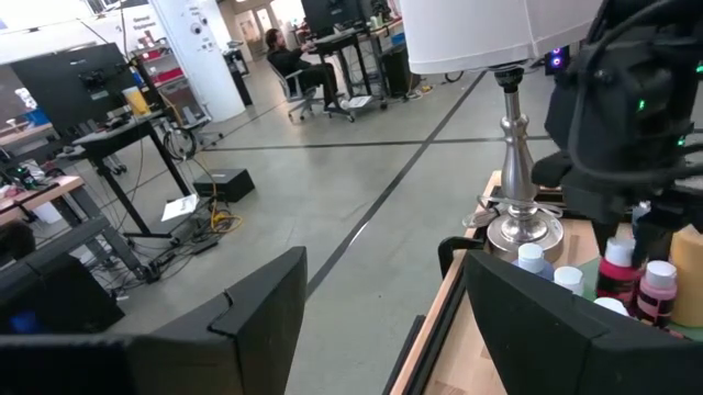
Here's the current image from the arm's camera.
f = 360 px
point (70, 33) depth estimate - 4.243 metres
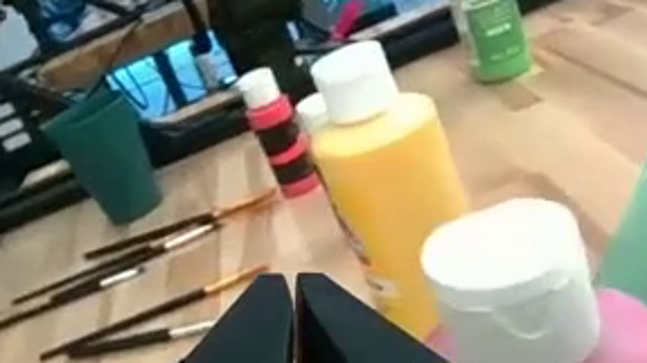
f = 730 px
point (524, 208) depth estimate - 0.140 metres
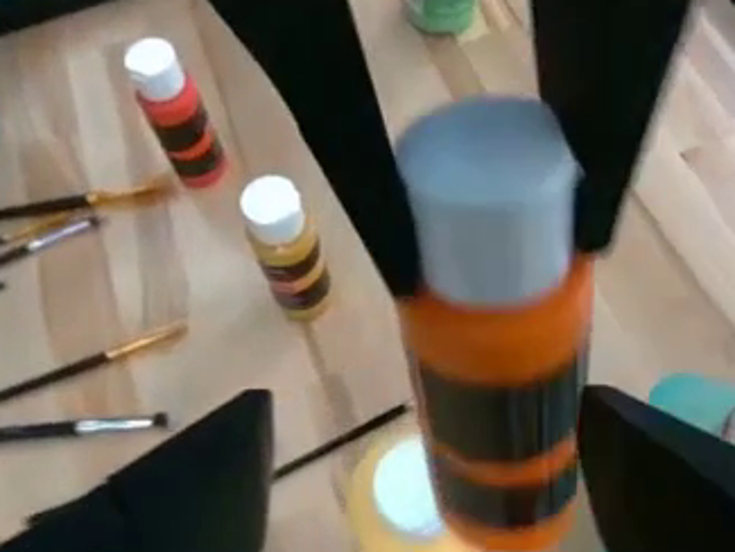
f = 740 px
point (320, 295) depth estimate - 0.409 metres
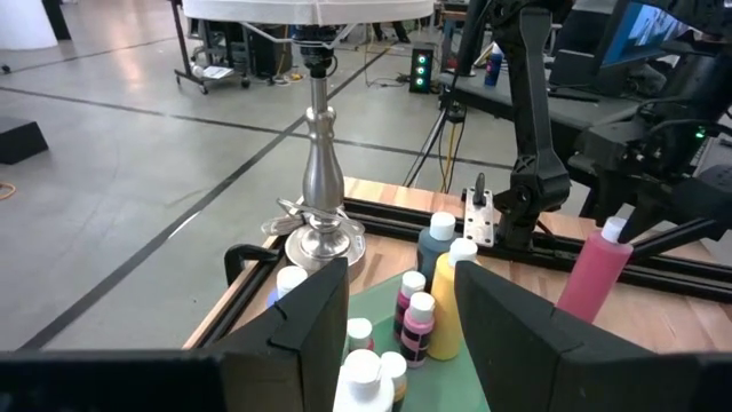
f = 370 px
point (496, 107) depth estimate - 0.941 metres
